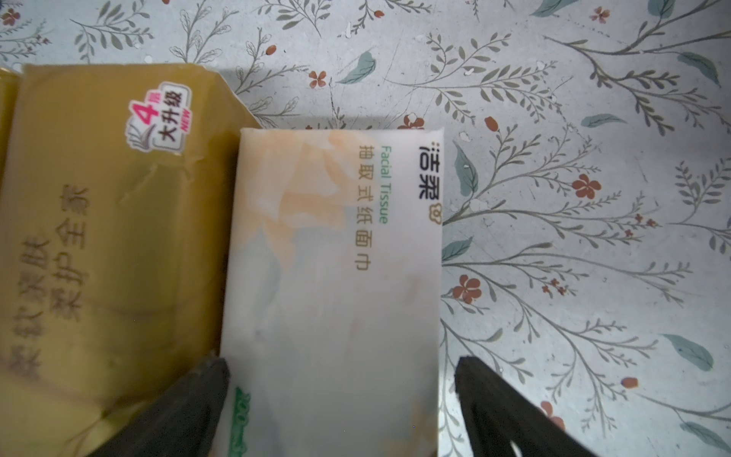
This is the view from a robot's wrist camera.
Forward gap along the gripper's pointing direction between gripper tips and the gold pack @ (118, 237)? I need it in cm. Approx. 1.1 centimetres.
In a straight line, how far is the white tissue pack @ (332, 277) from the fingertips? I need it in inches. I'd put it at 1.3 inches.
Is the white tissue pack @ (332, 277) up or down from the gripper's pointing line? Move up.
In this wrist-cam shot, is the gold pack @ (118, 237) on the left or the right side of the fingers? That's left.
